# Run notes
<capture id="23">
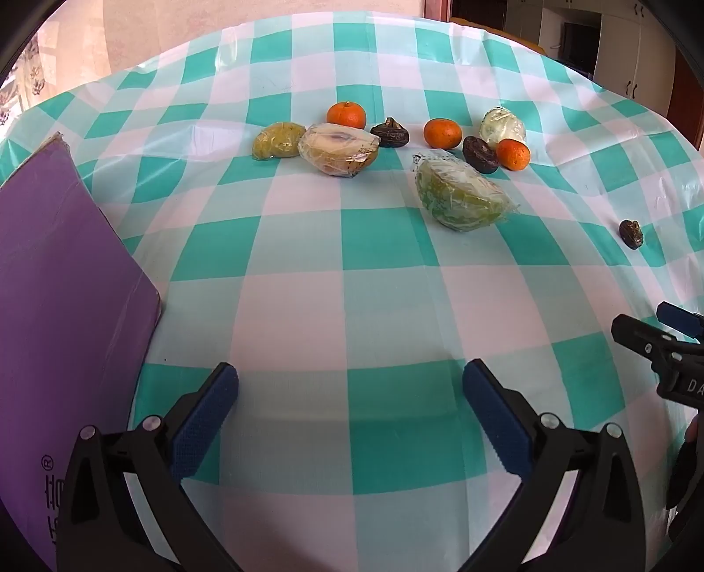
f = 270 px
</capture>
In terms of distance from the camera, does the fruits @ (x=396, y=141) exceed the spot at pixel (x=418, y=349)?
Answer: yep
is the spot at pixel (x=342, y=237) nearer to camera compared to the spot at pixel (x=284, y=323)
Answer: nope
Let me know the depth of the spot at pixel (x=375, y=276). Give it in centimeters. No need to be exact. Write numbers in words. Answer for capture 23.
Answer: fifteen centimetres
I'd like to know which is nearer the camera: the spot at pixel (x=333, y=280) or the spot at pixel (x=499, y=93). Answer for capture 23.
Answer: the spot at pixel (x=333, y=280)
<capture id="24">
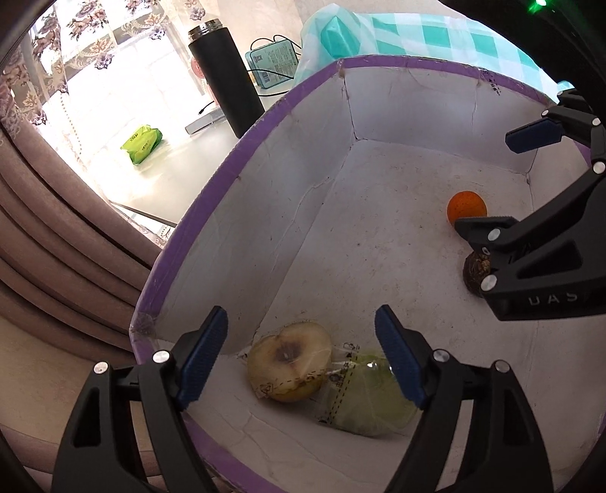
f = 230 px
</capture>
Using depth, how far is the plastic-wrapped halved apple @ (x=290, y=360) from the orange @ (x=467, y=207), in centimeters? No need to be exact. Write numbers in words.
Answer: eighteen centimetres
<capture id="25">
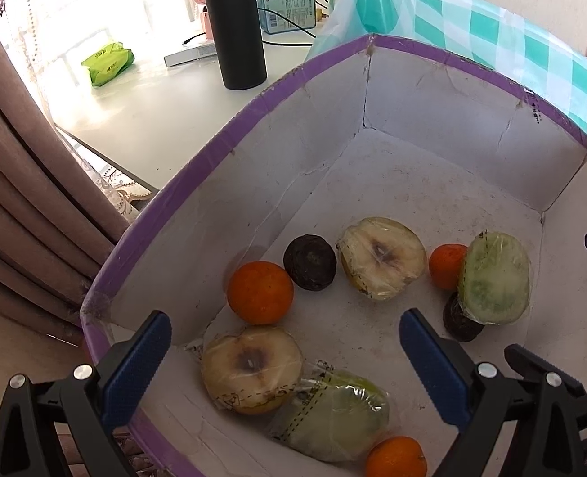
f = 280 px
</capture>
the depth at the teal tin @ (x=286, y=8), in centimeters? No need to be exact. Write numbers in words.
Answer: forty-six centimetres
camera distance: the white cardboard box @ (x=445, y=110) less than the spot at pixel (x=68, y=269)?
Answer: yep
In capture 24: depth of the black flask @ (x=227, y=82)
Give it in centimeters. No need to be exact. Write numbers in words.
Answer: twenty-seven centimetres
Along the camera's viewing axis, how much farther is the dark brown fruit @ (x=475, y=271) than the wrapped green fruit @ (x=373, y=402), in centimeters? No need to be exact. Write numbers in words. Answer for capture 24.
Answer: three centimetres
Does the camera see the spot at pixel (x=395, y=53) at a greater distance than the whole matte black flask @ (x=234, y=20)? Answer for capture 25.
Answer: nope
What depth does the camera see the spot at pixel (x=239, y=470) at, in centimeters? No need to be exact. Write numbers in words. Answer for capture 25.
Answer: eight centimetres
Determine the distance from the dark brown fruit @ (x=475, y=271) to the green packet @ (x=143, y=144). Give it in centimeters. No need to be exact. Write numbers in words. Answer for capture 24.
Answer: seventy-nine centimetres
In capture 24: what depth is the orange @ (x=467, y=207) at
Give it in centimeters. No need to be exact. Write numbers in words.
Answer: fifteen centimetres
